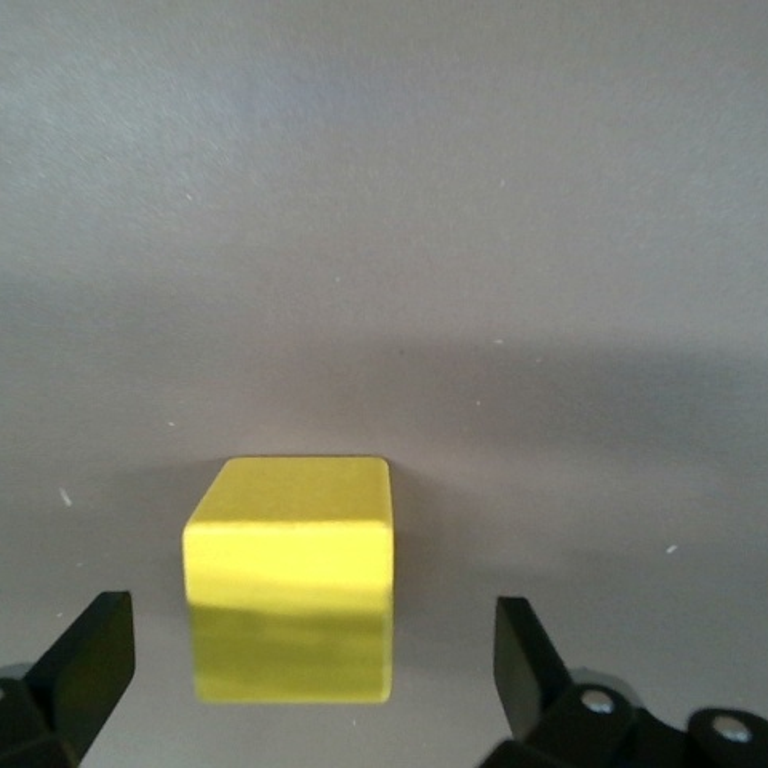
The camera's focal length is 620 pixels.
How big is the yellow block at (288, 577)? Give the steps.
Actual size ≈ 6.6 cm
Endpoints: (288, 456), (288, 703)
Size in pixels = 703 − 456 = 247 px
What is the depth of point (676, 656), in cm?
20.1
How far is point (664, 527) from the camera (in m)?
0.192
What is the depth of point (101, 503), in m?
0.196
